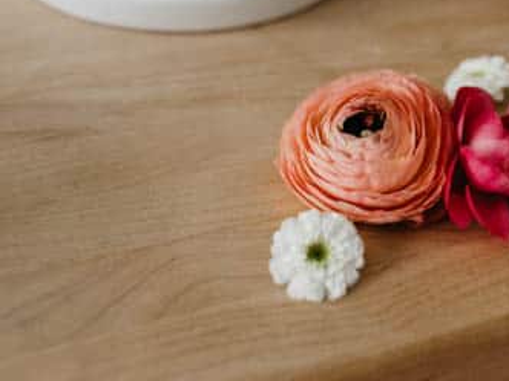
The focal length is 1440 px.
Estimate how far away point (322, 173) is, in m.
0.38
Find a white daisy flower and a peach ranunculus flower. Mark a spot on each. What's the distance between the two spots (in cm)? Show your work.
White daisy flower: at (316, 256), depth ≈ 36.6 cm
Peach ranunculus flower: at (370, 147), depth ≈ 37.2 cm
Offset in the image plane ≈ 3.1 cm
Depth offset = 37.2 - 36.6 = 0.6 cm
Total distance = sqrt(offset in the image plane^2 + depth offset^2) = sqrt(3.1^2 + 0.6^2) = 3.2 cm
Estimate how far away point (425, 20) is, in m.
0.47
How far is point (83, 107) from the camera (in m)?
0.41
